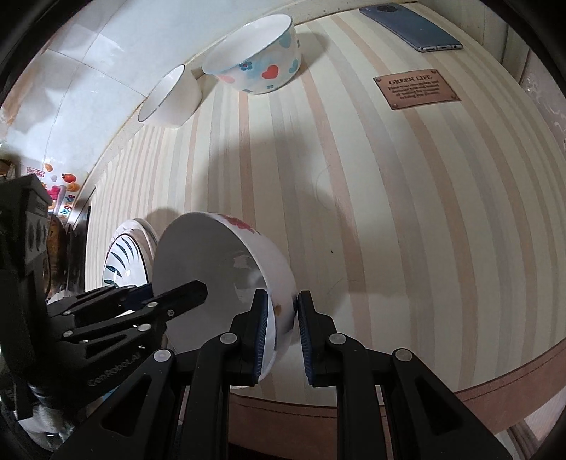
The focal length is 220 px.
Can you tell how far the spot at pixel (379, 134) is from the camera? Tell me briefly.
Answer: Maybe 14.0 cm.
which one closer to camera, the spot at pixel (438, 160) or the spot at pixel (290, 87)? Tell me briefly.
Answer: The spot at pixel (438, 160), it seems.
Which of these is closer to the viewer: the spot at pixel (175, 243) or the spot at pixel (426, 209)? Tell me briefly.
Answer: The closer one is the spot at pixel (426, 209).
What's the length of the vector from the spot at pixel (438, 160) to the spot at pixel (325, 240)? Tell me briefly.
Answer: About 10.4 cm apart.
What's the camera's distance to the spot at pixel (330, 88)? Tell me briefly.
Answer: About 16.5 cm.
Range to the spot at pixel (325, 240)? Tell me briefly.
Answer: Around 15.0 cm.
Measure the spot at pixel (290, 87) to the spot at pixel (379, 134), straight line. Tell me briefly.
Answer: About 11.1 cm, straight-line.
